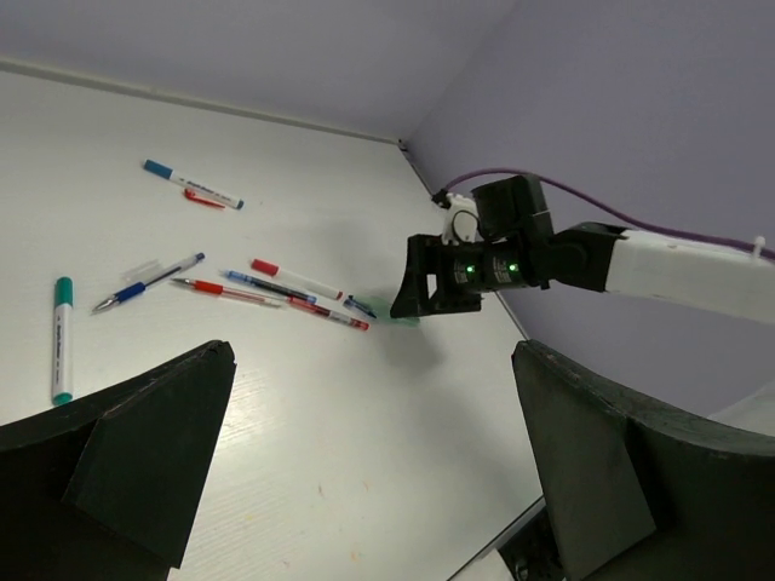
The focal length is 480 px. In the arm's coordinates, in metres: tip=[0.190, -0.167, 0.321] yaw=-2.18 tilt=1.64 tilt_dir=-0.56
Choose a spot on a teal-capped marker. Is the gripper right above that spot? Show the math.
Teal-capped marker: at (63, 291)
Going straight down, the gripper lands at: (141, 575)
Gap right in the picture ~ -0.141 m
Gap up in the picture ~ 0.204 m
Picture right, in the arm's axes = (cos(yaw), sin(yaw)) = (cos(-2.18), sin(-2.18)) = (-0.572, -0.820)
Picture up, in the arm's axes = (-sin(yaw), cos(yaw)) = (0.820, -0.572)
Move = gap right * picture right + gap up * picture up = -0.141 * (-0.572, -0.820) + 0.204 * (0.820, -0.572) = (0.248, -0.001) m
Target = tip + move = (0.190, -0.167) + (0.248, -0.001) = (0.438, -0.168) m
Length of the move = sqrt(0.248**2 + (-0.001)**2) = 0.248 m
Lined up (within 0.02 m)? 0.248 >= 0.02, so no
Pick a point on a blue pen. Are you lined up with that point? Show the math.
Blue pen: at (184, 265)
Going straight down, the gripper lands at: (141, 575)
Gap right in the picture ~ -0.057 m (measured in the arm's xy plane; from this camera angle, the point appears right of the landing spot)
Gap up in the picture ~ 0.290 m
Picture right, in the arm's axes = (cos(yaw), sin(yaw)) = (cos(-2.18), sin(-2.18)) = (-0.572, -0.820)
Picture up, in the arm's axes = (-sin(yaw), cos(yaw)) = (0.820, -0.572)
Move = gap right * picture right + gap up * picture up = -0.057 * (-0.572, -0.820) + 0.290 * (0.820, -0.572) = (0.270, -0.119) m
Target = tip + move = (0.190, -0.167) + (0.270, -0.119) = (0.460, -0.286) m
Length of the move = sqrt(0.270**2 + (-0.119)**2) = 0.295 m
Lined up (within 0.02 m)? 0.295 >= 0.02, so no
